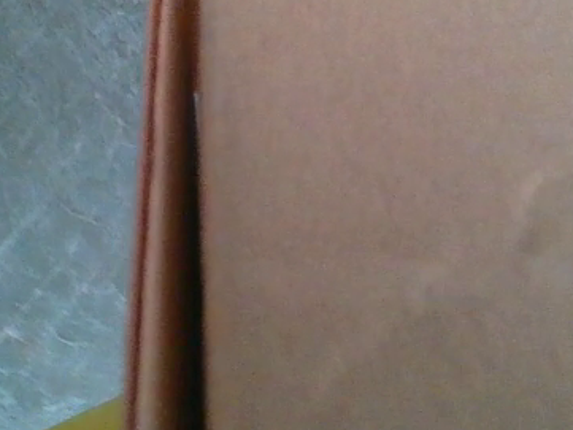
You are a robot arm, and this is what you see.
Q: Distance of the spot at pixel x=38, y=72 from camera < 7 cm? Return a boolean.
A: false
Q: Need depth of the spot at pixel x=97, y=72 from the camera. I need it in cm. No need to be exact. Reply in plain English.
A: Maybe 14 cm.
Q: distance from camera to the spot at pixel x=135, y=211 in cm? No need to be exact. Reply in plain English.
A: The depth is 18 cm.
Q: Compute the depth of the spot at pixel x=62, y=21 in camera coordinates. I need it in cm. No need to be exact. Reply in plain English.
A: 13 cm from the camera.
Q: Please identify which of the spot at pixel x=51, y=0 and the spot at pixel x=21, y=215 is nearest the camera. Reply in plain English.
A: The spot at pixel x=51, y=0 is nearer the lens.
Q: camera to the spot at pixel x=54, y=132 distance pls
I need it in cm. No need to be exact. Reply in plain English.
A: Roughly 14 cm.
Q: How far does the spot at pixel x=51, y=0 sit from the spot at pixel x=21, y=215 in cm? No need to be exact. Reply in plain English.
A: I'd say 5 cm.
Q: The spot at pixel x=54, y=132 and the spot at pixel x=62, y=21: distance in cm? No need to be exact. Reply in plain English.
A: I get 3 cm.
